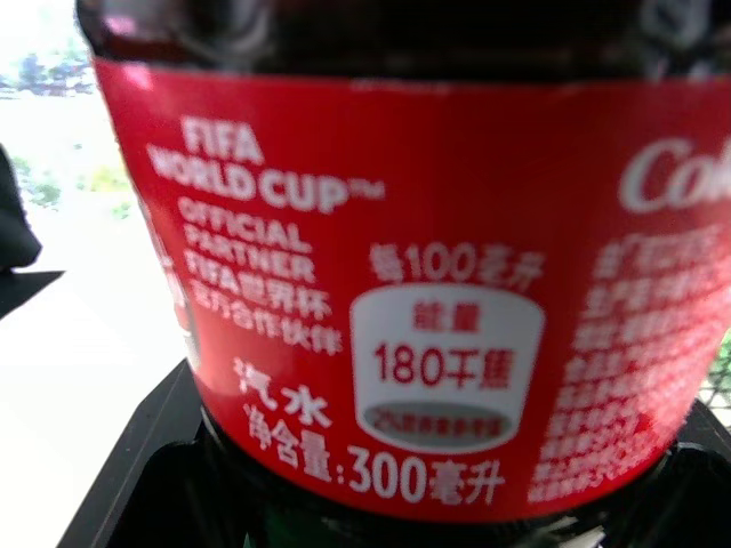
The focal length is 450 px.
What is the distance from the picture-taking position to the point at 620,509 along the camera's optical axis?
0.060m

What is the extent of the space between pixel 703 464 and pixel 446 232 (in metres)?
0.051

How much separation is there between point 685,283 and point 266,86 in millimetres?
43

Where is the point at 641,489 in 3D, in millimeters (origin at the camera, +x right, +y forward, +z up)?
(38, 60, -29)

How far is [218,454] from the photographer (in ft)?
0.206

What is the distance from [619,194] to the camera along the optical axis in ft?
0.121

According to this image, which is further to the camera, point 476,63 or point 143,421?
point 143,421

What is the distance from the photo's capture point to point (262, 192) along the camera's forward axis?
0.131 feet

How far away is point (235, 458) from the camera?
60 millimetres

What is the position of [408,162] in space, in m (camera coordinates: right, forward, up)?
(0.003, 0.036, 0.009)

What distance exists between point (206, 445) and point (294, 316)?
29mm

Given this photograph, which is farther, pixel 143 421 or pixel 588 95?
pixel 143 421

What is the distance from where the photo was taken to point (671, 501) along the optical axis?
6.1cm

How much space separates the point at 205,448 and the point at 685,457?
0.211ft

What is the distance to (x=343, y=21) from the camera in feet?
0.111

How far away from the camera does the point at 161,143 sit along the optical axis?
4.3 cm

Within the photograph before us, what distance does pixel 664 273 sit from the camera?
4.2 centimetres

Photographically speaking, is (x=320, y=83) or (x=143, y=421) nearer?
(x=320, y=83)

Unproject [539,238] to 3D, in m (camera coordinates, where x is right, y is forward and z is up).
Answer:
(0.015, 0.038, 0.003)
